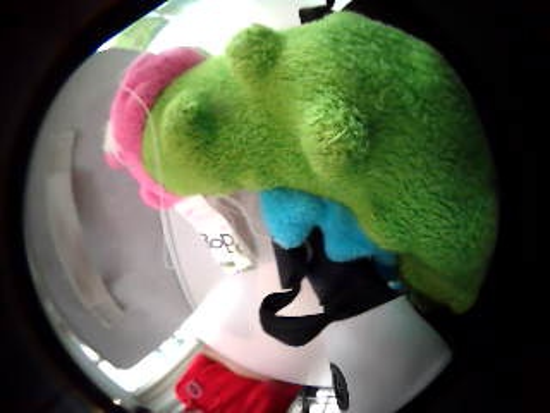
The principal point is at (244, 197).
Operator: camera to the spot at column 248, row 264 distance pls
(in centimetres)
Robot: It's about 9.8 cm away.
